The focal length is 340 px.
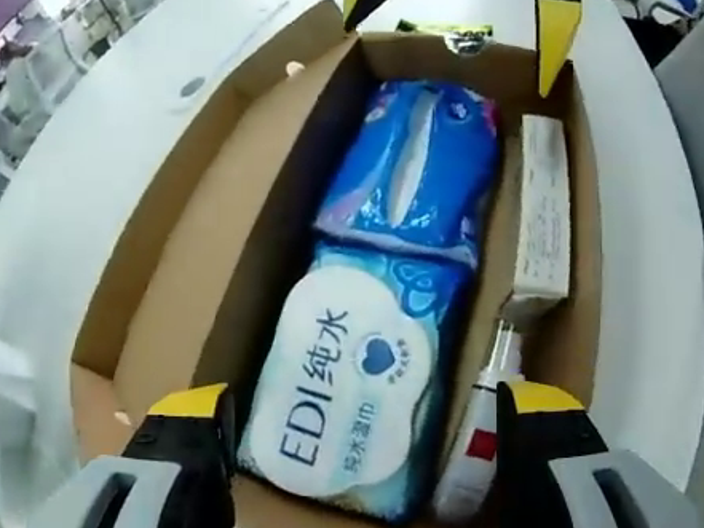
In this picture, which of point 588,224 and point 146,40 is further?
point 146,40

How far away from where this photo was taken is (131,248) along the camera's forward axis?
0.758 ft

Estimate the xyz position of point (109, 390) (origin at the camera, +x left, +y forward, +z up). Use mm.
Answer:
(175, 187, -95)

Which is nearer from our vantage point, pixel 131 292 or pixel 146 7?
pixel 131 292

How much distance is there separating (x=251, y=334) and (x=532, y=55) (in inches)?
9.34

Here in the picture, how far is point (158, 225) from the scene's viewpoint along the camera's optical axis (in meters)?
0.248

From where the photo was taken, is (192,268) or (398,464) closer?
(398,464)

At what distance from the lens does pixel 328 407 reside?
13.9cm

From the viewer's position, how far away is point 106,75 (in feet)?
1.684

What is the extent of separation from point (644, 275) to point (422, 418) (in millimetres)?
202

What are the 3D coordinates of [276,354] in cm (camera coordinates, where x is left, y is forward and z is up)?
(3.5, 15.4, -4.3)

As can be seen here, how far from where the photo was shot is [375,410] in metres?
0.134

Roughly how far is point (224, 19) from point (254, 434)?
2.078 feet

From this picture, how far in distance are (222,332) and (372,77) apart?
0.664 feet

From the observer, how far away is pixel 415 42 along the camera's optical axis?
0.627ft

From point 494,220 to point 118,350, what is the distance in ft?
0.995

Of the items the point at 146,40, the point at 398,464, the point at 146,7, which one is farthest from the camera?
the point at 146,7

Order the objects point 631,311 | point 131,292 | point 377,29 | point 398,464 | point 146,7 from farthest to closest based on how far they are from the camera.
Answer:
point 146,7
point 377,29
point 131,292
point 631,311
point 398,464

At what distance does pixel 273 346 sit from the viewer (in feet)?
0.515

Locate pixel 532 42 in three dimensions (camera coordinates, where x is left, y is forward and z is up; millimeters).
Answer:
(-213, 295, 258)

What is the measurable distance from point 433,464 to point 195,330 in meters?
0.136

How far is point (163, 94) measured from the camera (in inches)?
15.28

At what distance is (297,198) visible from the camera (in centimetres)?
17.9
